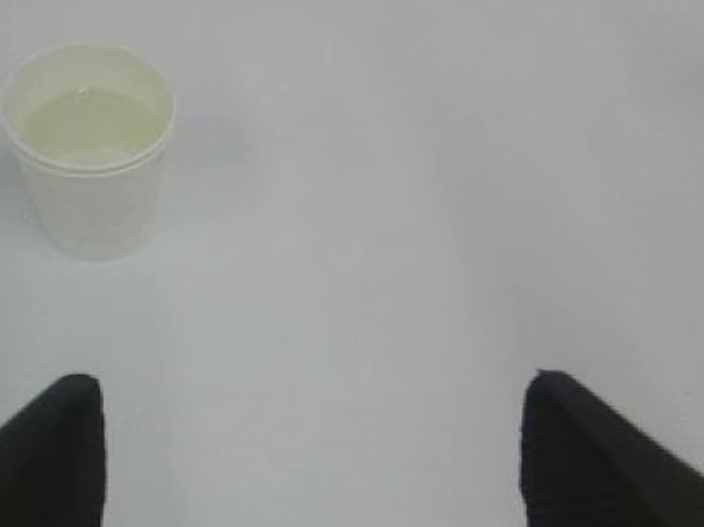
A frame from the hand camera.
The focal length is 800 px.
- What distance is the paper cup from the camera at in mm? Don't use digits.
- Three hundred eighty-eight millimetres.
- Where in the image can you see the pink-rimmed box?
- Not in this picture.
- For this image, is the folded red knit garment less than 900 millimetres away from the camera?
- Folded red knit garment not found.
